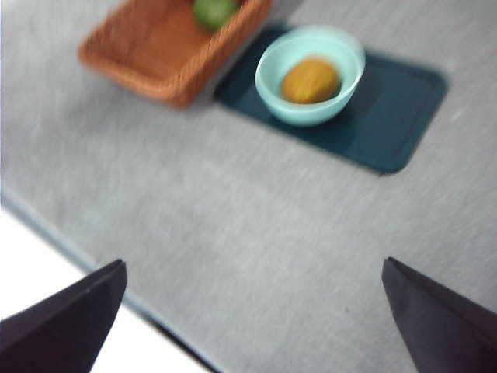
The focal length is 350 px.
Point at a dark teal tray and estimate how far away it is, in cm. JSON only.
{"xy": [377, 132], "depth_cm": 41.2}
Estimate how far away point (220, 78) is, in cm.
49.8
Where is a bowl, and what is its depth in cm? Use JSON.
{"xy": [328, 43], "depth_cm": 41.9}
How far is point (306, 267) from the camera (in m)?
0.355
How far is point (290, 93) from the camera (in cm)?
41.4
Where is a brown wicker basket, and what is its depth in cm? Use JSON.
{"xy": [151, 47], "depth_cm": 54.4}
